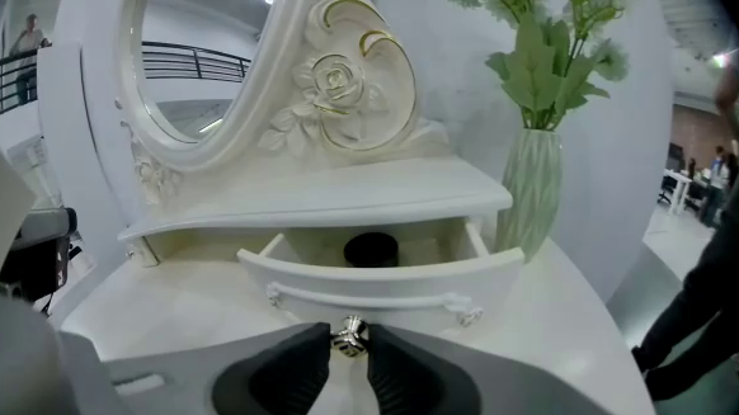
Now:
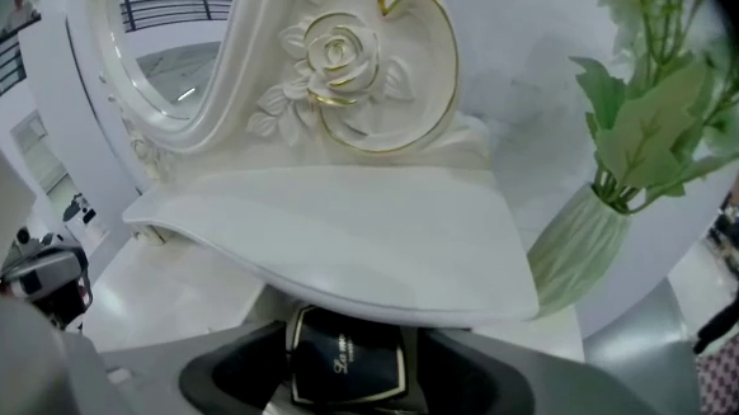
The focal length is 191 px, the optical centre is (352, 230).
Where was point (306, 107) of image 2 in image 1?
[310, 122]
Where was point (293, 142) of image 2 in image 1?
[299, 152]
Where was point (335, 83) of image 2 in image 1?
[335, 98]
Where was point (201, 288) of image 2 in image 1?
[199, 294]
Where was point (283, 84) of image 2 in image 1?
[292, 106]
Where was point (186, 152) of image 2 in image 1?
[194, 172]
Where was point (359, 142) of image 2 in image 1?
[353, 145]
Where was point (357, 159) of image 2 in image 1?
[350, 160]
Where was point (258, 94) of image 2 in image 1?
[271, 115]
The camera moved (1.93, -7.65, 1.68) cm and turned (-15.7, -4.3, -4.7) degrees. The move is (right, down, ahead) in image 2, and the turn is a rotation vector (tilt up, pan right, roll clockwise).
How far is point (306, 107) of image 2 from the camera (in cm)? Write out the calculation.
In image 1: (310, 122)
Lens distortion: too large to triangulate
Depth by eye ≈ 15.9 cm
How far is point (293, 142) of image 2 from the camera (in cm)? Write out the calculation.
In image 1: (299, 152)
Lens distortion: small
Corrected for the turn = (299, 152) rotated by (15.7, 4.3, 4.7) degrees = (316, 79)
Disparity in y = 79 − 142 = -63 px
Pixels from centre = 79 − 230 = -151 px
Depth = (focal length × move down − pixels from centre × move ahead) ÷ disparity = (191 × (-7.65) − (-151) × 1.68) ÷ (-63) = (-1461.15 − (-253.68)) ÷ (-63) = -1207.47 ÷ (-63) = 19.2 cm
